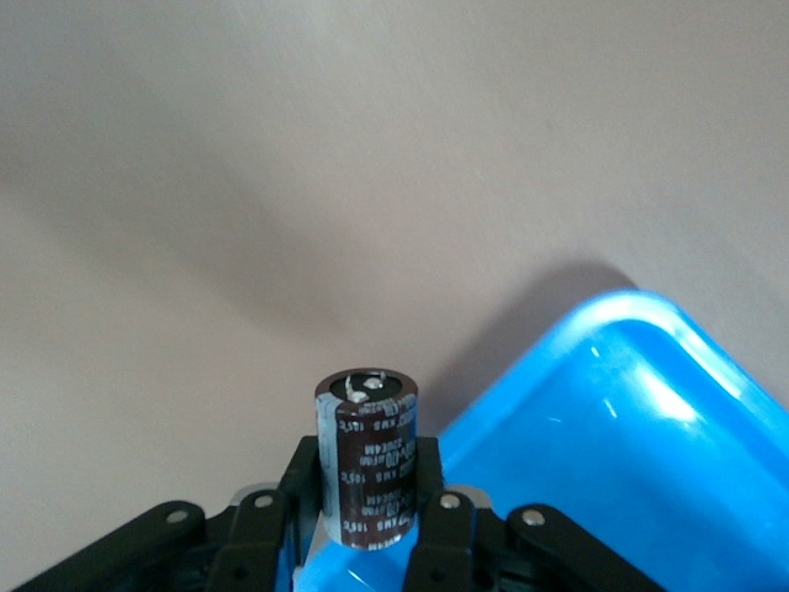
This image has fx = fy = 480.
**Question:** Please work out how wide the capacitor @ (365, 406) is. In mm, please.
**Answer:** 27

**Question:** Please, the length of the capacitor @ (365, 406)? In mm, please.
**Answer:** 52

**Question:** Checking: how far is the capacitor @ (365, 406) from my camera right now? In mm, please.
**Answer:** 131

